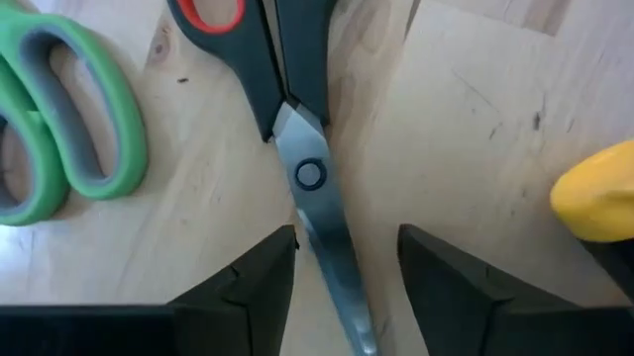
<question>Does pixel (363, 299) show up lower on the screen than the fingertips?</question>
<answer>Yes.</answer>
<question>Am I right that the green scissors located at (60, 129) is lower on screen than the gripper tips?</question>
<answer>No.</answer>
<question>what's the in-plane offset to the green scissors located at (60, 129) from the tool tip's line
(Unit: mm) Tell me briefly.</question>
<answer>Just 102 mm left and 34 mm up.</answer>
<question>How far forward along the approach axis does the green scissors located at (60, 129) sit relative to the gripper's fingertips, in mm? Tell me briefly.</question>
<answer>16 mm or so.</answer>
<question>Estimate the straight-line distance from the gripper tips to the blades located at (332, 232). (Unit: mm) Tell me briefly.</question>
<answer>Around 9 mm to the blades located at (332, 232).</answer>
